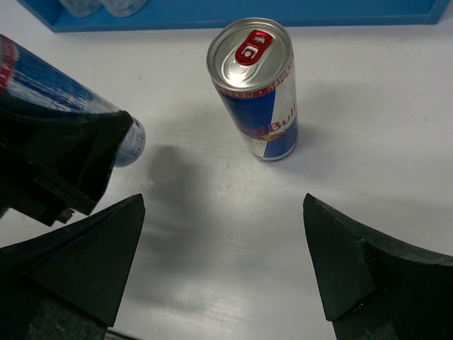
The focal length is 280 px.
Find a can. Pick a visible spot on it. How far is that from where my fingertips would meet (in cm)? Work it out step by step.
Where the fingertips would meet: pixel (222, 203), depth ≈ 14.9 cm
Can: pixel (250, 56), depth ≈ 16.1 cm
Ahead = object depth − fingertip depth = 16.1 − 14.9 = 1.2 cm
Right of the fingertips ≈ 1.6 cm
Down from the fingertips ≈ -8.4 cm
Distance = √(ahead² + right² + down²) = √(1.2² + 1.6² + (-8.4)²) = 8.6 cm
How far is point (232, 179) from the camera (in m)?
0.283
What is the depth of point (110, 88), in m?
0.359
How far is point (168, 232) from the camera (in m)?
0.284
